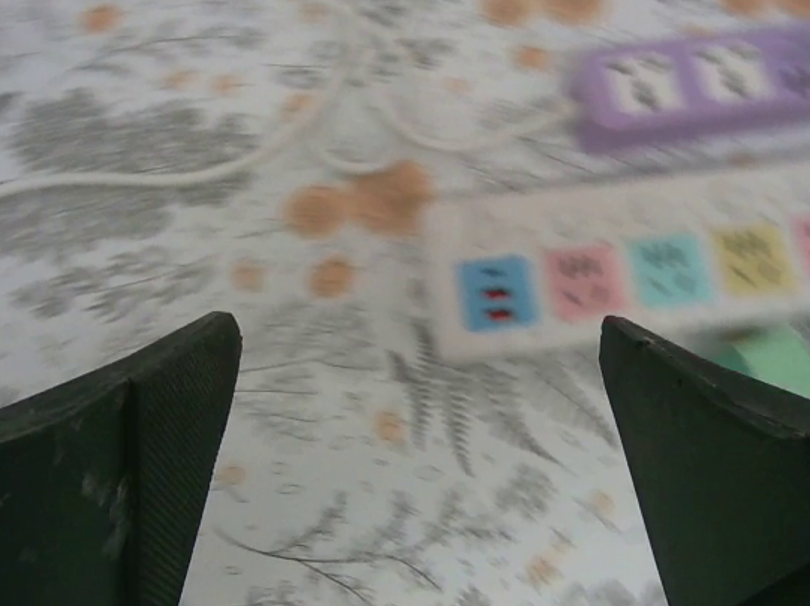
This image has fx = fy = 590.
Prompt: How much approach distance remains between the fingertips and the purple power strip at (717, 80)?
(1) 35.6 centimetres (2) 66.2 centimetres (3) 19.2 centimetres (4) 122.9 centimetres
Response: 3

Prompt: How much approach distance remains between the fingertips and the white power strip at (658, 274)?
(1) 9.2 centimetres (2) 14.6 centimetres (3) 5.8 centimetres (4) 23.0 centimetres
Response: 1

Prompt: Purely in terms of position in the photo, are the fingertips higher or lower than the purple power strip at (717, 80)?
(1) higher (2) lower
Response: 2

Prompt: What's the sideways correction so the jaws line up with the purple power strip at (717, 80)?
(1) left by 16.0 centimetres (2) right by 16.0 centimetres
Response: 2

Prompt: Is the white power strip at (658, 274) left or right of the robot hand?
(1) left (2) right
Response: 2

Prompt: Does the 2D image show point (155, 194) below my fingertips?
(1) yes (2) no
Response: 2

